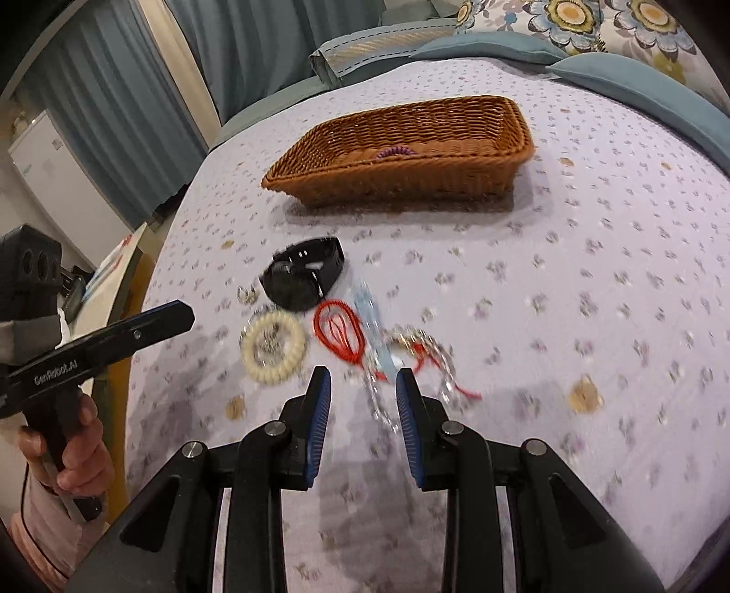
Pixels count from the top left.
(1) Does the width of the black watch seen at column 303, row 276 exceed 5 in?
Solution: nope
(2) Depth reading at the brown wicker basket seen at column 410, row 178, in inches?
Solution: About 9.1 in from the camera.
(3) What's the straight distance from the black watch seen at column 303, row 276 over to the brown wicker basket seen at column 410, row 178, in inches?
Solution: 5.1 in
